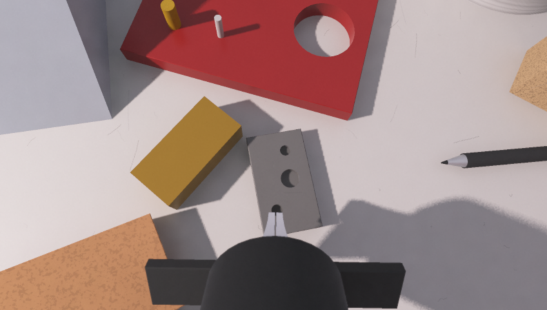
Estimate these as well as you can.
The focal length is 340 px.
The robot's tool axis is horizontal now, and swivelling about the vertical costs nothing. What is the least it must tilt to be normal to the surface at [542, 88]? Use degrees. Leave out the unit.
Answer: 0
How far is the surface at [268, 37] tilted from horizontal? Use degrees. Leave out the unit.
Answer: 0
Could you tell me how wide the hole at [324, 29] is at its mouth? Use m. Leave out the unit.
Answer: 0.05
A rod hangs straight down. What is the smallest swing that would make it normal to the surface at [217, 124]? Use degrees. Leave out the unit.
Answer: 0
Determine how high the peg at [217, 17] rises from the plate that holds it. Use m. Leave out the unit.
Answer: 0.02
